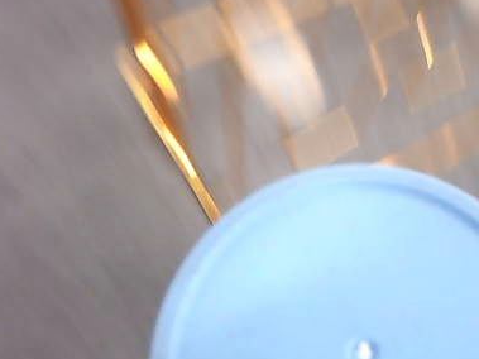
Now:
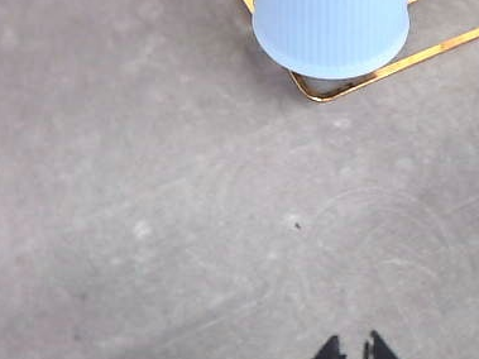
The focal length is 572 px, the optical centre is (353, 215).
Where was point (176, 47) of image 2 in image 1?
[93, 212]
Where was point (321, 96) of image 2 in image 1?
hidden
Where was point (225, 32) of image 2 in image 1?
[150, 189]
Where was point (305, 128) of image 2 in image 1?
hidden
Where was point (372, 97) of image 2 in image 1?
hidden
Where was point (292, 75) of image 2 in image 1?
hidden
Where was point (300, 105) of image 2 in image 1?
hidden
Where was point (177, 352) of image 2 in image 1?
out of view
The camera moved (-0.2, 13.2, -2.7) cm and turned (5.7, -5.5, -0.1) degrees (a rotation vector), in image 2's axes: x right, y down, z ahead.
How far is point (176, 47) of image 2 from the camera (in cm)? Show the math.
Match in image 1: (93, 212)
Lens distortion: small
Corrected for the turn = (93, 212) rotated by (-5.7, 5.5, 0.1) degrees = (156, 268)
Disparity in y = 268 − 47 = 221 px
Pixels from centre = 268 − 215 = 53 px
Depth = (focal length × move down − pixels from centre × move ahead) ÷ disparity = (572 × 13.2 − 53 × (-2.7)) ÷ 221 = (7550.4 − (-143.1)) ÷ 221 = 7693.5 ÷ 221 = 34.8 cm
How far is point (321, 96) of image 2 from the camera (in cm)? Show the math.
Match in image 1: hidden, so can't triangulate
Depth ≈ 34.0 cm
